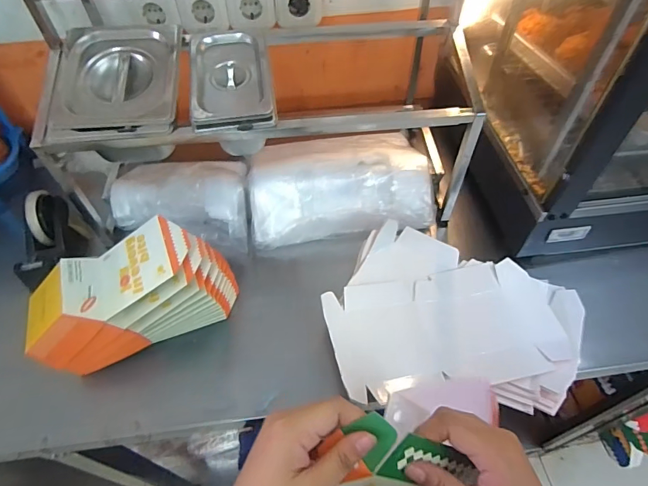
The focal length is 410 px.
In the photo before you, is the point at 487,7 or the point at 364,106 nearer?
the point at 487,7

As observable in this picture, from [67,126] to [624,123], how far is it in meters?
0.67

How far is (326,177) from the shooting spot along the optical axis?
0.70 m

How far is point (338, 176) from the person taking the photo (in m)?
0.70

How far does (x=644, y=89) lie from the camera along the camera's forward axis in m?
0.42

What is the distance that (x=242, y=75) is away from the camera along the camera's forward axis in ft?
1.90

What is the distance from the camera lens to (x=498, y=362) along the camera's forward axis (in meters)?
0.55

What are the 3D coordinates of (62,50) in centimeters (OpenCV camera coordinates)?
(-37.3, -27.5, 58.8)

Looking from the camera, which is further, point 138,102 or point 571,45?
point 571,45

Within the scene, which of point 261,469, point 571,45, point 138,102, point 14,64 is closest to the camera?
point 261,469

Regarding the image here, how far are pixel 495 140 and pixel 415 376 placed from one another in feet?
1.30

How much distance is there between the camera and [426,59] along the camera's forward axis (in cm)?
87.4

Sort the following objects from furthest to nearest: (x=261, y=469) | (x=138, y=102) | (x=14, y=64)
(x=14, y=64)
(x=138, y=102)
(x=261, y=469)

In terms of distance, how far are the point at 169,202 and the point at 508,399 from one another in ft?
1.89

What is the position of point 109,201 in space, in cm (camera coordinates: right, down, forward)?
(-35.8, -6.9, 68.6)

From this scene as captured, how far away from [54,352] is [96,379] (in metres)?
0.08

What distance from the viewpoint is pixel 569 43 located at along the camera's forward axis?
2.138ft

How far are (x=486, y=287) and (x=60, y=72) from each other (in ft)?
2.24

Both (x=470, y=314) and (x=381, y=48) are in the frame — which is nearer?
(x=470, y=314)

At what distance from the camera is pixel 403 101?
93.4cm

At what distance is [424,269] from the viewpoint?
640mm

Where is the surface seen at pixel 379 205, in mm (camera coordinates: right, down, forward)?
(93, -62, 682)

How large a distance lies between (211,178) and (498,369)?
0.53m
